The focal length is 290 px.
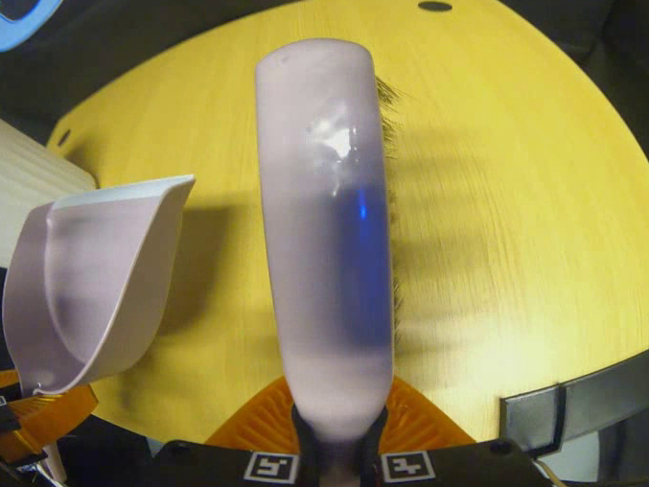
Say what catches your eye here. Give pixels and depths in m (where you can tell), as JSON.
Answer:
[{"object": "small lilac broom", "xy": [329, 234], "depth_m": 0.085}, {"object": "dark strip", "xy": [597, 406]}, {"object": "dustpan", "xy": [99, 282]}]

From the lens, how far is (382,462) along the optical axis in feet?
0.189

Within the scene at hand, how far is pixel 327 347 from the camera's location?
8.8 cm

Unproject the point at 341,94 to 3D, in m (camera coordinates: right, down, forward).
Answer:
(0.005, -0.055, 0.081)

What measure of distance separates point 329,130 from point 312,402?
0.104 m

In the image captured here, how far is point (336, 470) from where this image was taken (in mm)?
86

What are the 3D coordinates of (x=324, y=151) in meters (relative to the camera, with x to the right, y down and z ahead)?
(0.000, -0.031, 0.082)

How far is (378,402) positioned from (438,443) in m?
0.031

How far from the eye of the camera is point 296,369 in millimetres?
92

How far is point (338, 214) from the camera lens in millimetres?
84

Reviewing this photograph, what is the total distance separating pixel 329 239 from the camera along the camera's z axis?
0.085 meters

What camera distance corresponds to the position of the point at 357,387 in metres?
0.089

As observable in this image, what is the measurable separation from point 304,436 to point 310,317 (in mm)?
52

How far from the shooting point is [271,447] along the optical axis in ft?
0.238

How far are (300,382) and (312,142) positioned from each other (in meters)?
0.091
